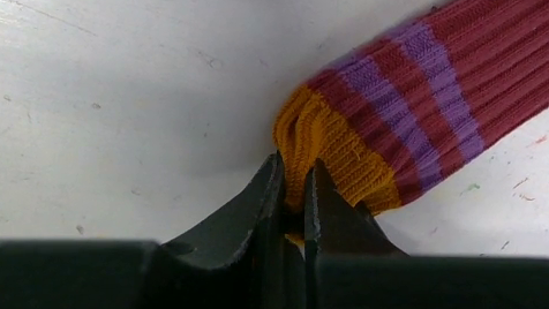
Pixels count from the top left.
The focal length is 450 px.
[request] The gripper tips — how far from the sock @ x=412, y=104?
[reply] Approx. 0.046 meters.
